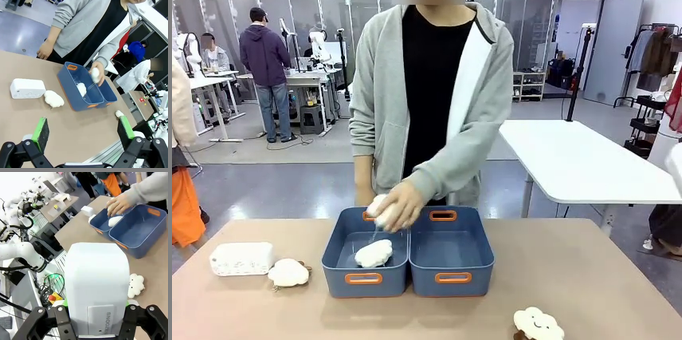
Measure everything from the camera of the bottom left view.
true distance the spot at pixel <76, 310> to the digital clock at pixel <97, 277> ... 3.4 cm
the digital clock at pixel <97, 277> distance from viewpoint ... 8.8 cm
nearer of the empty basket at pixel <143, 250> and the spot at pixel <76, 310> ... the spot at pixel <76, 310>
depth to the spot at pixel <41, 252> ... 260.1 cm
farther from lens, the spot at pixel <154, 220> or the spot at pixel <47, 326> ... the spot at pixel <154, 220>
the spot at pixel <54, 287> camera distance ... 98.2 cm
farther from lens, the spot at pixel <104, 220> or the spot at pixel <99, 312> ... the spot at pixel <104, 220>
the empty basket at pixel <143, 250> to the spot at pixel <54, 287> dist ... 73.8 cm
